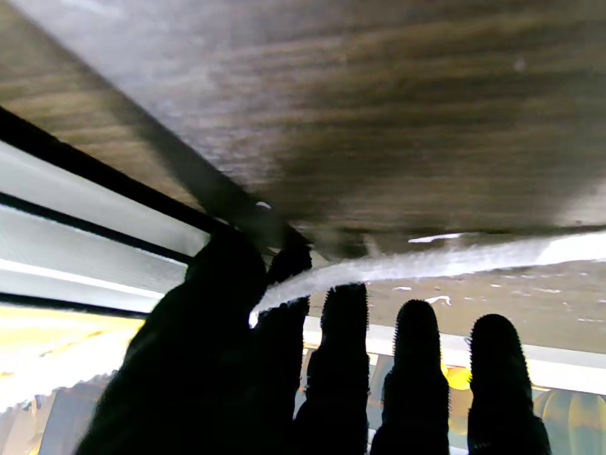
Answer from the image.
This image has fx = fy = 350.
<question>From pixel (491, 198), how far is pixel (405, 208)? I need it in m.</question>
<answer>Roughly 0.020 m.</answer>
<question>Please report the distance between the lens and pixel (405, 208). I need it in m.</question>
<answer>0.085 m or so.</answer>
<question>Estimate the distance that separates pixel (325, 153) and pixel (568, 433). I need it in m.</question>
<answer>They're about 0.479 m apart.</answer>
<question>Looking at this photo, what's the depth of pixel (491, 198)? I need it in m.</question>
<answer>Somewhere near 0.073 m.</answer>
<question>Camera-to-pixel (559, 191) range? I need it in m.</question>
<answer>I'd say 0.066 m.</answer>
